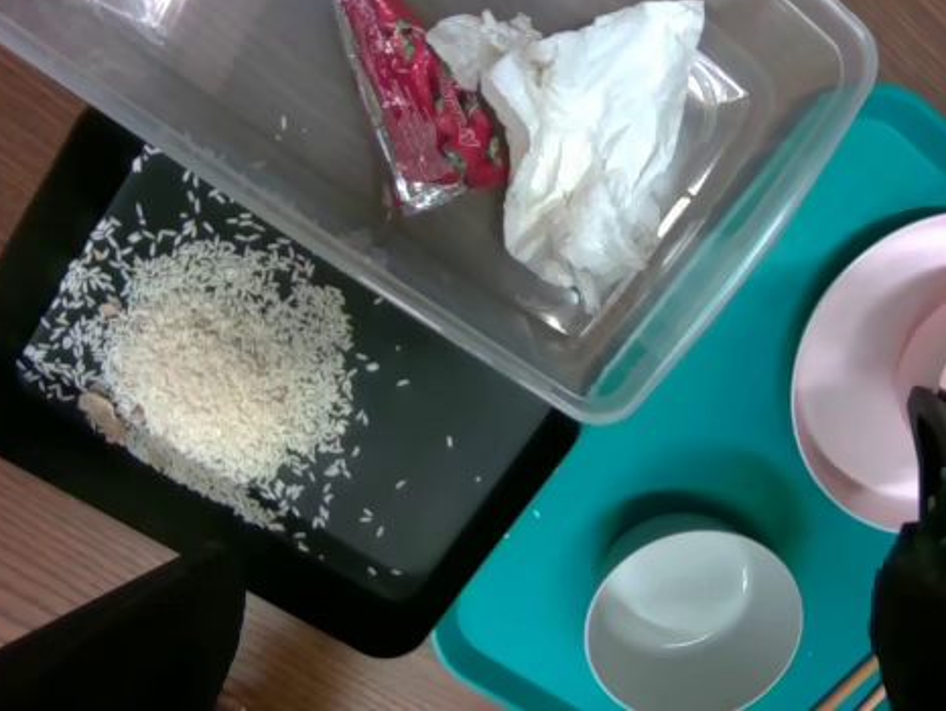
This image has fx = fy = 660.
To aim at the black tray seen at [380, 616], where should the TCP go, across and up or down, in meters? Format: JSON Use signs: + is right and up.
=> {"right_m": -0.105, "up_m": -0.238}
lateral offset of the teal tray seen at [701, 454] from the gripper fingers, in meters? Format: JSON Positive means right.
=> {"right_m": 0.082}
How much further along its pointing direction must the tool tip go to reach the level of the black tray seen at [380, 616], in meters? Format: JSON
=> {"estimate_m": 0.205}
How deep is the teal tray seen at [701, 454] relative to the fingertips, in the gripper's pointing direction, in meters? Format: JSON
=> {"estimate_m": 0.249}
